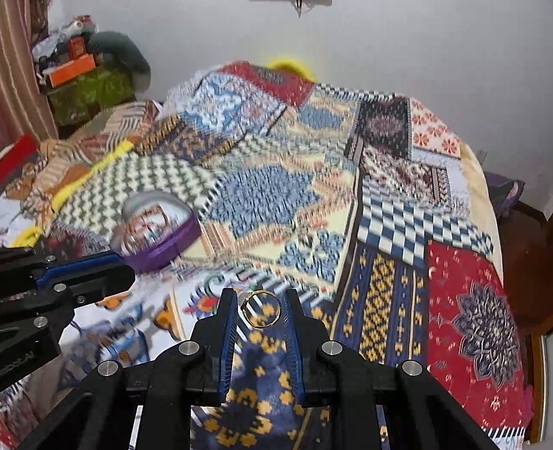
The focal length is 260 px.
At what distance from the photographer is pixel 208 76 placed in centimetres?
57.2

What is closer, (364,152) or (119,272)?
(119,272)

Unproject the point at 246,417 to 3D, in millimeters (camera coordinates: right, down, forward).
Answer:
(-16, 119, 132)

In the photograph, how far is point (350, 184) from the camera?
0.306m

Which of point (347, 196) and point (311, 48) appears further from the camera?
point (311, 48)

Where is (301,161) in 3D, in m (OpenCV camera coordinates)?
(0.037, -0.092, 0.379)

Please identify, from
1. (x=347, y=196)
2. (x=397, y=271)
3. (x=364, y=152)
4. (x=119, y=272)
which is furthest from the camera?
(x=364, y=152)

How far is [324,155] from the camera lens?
1.242 feet

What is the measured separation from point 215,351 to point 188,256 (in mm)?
207

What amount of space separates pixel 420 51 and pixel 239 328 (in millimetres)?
1444

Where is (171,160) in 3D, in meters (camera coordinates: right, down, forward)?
(-0.169, -0.106, 0.398)

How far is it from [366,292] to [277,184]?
17.1cm

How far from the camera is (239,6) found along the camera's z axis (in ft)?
3.353

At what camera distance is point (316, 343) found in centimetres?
8.4

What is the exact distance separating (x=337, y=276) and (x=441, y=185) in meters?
0.395

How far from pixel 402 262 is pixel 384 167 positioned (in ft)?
0.705

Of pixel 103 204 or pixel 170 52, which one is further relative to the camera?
pixel 170 52

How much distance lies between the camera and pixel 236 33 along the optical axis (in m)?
1.144

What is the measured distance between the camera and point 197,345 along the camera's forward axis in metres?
0.075

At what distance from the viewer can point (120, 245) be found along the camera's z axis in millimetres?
251

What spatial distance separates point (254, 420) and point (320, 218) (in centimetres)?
19.1

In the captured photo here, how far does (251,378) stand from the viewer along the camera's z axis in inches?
6.11

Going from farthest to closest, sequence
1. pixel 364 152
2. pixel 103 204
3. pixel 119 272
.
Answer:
pixel 364 152, pixel 103 204, pixel 119 272
